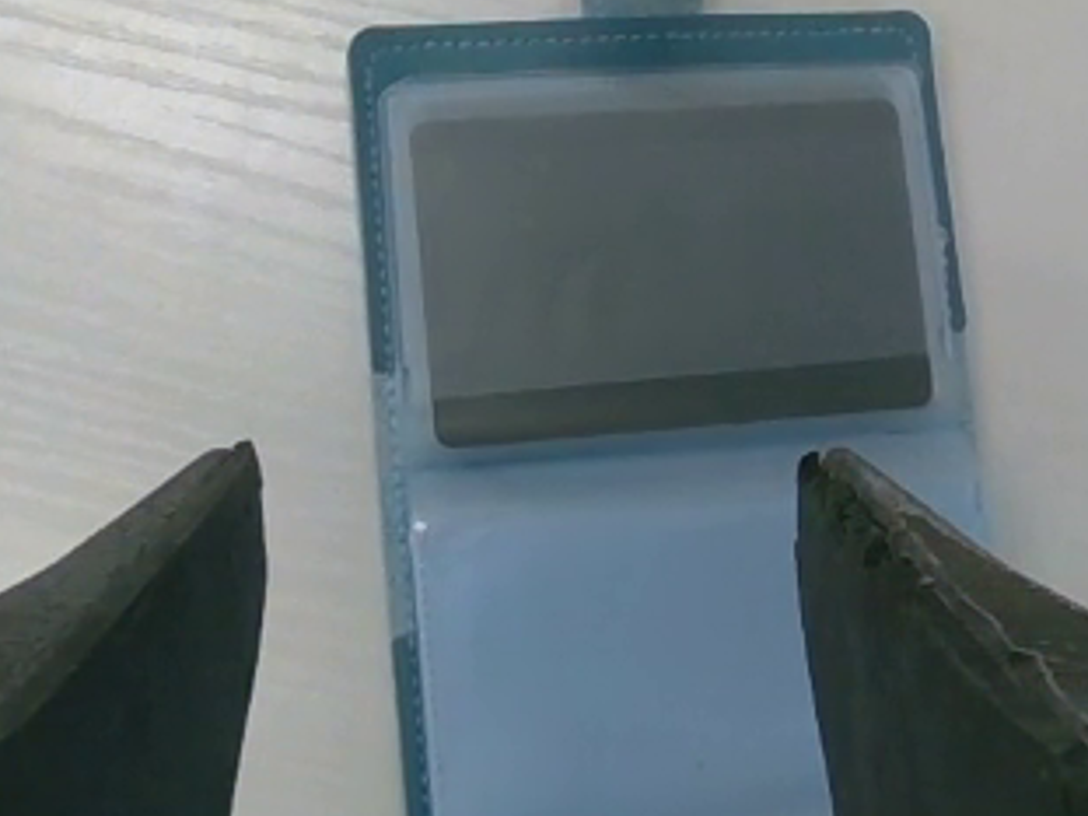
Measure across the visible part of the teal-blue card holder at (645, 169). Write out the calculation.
Real span ≈ 10.2 cm
Opposite edges: (377, 464), (967, 418)
Span in pixels = √((967 - 377)² + (464 - 418)²) = 592 px
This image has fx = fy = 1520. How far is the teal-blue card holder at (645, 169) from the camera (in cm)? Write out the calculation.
Depth = focal length · real span / span in pixels = 1520 · 10.2 / 592 = 26.2 cm
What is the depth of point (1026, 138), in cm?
27.7
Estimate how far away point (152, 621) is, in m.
0.107
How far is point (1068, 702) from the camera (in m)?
0.084
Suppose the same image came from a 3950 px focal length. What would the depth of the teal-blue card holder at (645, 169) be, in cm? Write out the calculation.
Depth = focal length · real span / span in pixels = 3950 · 10.2 / 592 = 68.1 cm
